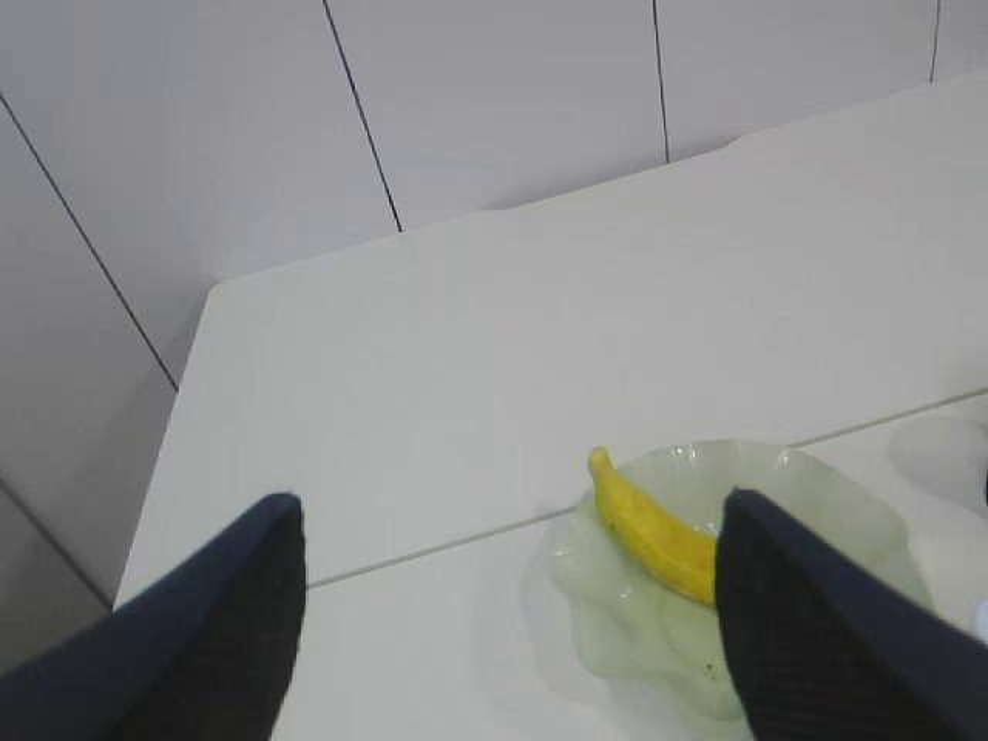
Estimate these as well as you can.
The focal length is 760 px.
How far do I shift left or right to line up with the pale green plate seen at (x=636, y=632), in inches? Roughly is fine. right by 3
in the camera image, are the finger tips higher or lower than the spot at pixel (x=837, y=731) higher
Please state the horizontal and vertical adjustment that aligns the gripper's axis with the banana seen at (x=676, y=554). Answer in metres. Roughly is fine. right by 0.12 / down by 0.24
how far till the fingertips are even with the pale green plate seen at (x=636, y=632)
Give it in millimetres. 299
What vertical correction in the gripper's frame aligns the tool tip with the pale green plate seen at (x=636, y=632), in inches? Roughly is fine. down by 11
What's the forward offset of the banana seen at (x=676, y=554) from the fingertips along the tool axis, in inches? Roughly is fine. 13
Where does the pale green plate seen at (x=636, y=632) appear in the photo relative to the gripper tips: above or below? below
